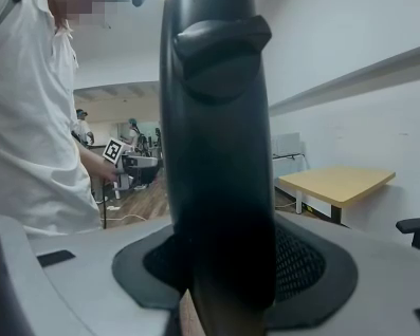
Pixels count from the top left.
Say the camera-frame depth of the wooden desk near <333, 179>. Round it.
Its depth is about 0.78 metres.
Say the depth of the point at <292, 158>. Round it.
Its depth is about 1.51 metres.
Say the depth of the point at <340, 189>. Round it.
Its depth is about 0.64 metres.
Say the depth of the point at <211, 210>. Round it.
Its depth is about 0.07 metres.
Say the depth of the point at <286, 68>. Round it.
Its depth is about 1.61 metres.
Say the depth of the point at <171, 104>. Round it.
Its depth is about 0.07 metres.
